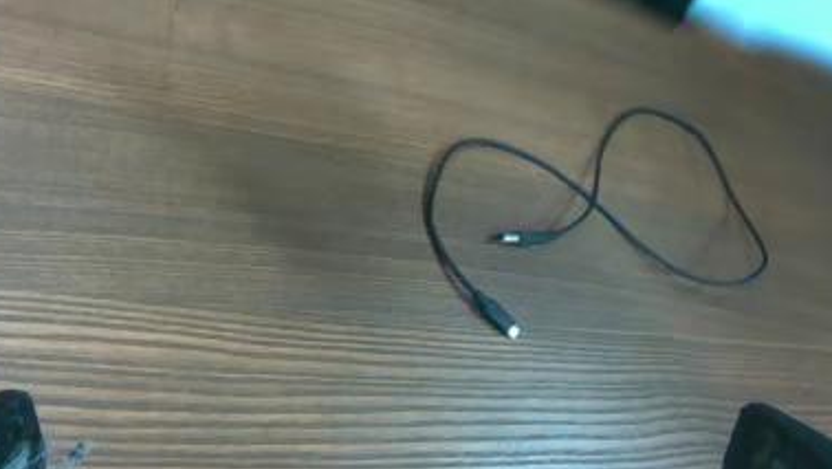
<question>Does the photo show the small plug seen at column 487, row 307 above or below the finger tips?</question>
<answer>Above.</answer>
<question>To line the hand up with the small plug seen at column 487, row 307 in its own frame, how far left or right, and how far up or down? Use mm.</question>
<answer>Right: 63 millimeters, then down: 213 millimeters.</answer>
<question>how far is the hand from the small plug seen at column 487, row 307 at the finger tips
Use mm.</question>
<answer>~388 millimeters.</answer>
